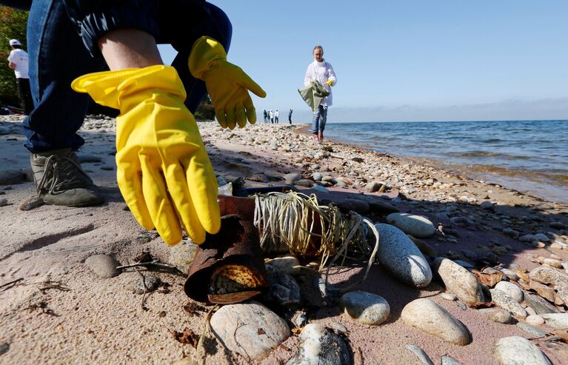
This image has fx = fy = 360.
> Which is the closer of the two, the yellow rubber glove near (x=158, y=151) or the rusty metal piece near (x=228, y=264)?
the yellow rubber glove
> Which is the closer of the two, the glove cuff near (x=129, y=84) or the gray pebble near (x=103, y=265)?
the glove cuff
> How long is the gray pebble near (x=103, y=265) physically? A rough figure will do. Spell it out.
six centimetres
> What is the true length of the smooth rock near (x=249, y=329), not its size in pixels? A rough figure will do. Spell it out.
ten centimetres
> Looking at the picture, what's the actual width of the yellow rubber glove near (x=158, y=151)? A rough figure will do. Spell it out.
ten centimetres
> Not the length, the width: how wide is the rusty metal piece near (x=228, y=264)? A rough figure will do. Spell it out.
eleven centimetres
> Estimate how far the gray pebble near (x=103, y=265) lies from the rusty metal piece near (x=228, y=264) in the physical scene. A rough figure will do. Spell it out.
twenty-two centimetres
